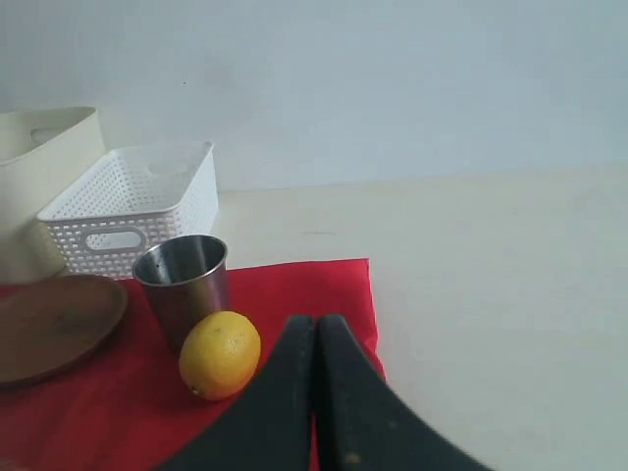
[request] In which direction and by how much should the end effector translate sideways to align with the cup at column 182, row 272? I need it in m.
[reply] Should be 0.116 m left.
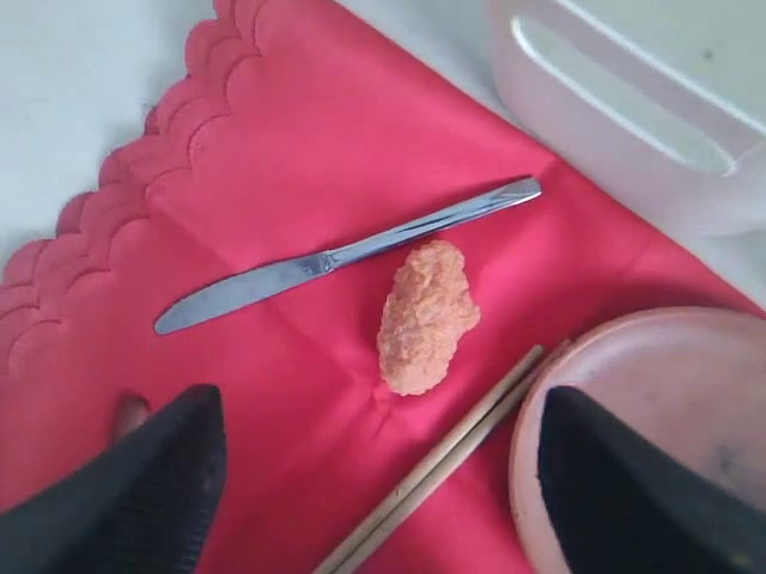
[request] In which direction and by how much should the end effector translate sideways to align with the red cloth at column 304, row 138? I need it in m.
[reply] Should be 0.038 m left.
